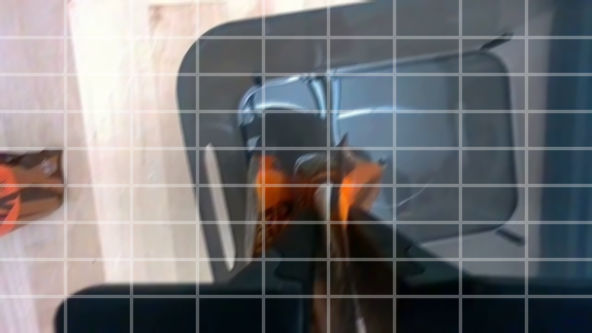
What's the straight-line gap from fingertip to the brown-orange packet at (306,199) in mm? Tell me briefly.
12 millimeters, roughly.

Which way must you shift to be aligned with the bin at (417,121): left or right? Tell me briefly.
That's right.

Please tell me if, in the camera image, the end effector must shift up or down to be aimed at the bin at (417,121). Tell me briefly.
The answer is up.

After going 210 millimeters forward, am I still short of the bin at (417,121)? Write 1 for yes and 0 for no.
0

